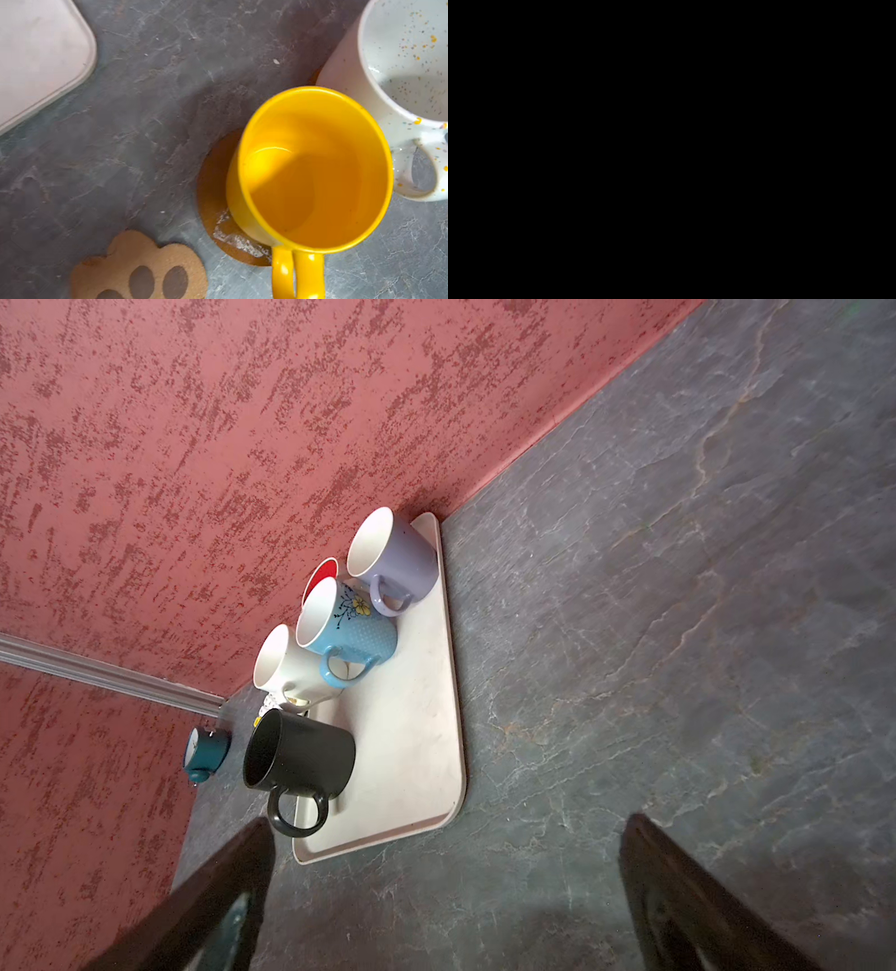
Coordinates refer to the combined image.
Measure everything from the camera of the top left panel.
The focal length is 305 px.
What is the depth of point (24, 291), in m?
0.236
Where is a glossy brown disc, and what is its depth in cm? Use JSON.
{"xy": [216, 183], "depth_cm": 24.9}
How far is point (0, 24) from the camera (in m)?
0.276
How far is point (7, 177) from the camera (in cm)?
25.2
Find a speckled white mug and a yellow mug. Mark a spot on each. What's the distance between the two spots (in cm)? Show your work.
Speckled white mug: pixel (430, 53), depth ≈ 22.2 cm
Yellow mug: pixel (308, 170), depth ≈ 24.0 cm
Gap across the image ≈ 11.6 cm
Depth gap = 24.0 − 22.2 = 1.8 cm
Total distance = √(gap across the image² + depth gap²) = √(11.6² + 1.8²) = 11.7 cm
